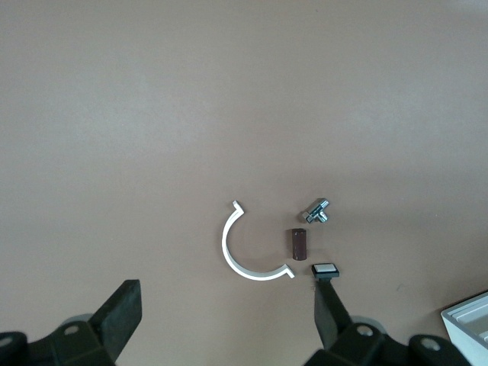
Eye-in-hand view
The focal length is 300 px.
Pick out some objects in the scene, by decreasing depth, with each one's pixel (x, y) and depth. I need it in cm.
white plastic tray: [466, 322]; 64.0 cm
white curved plastic piece: [283, 270]; 61.8 cm
metal T-shaped fitting: [316, 212]; 60.1 cm
dark brown cylinder: [299, 235]; 60.1 cm

